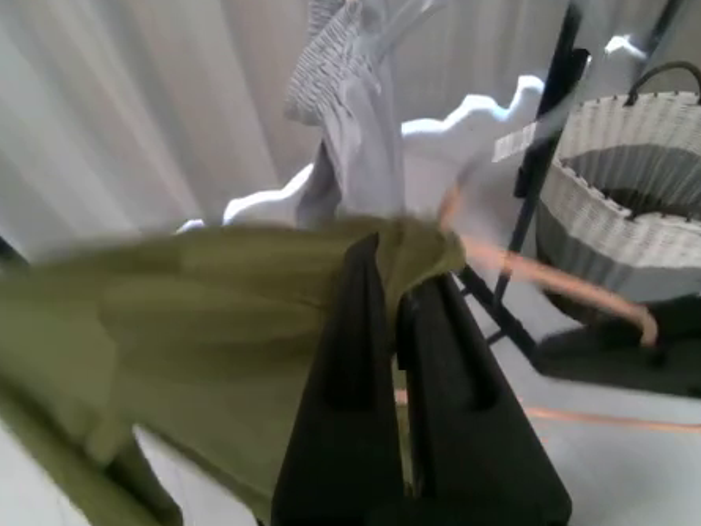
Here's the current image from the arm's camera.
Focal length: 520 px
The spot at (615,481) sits 1.09 metres from the camera.
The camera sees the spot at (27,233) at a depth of 1.24 metres.
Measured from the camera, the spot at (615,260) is 1.01 metres away.
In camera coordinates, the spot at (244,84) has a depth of 1.26 metres.
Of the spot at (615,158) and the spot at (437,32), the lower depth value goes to the spot at (615,158).
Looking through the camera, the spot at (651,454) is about 1.11 metres away.
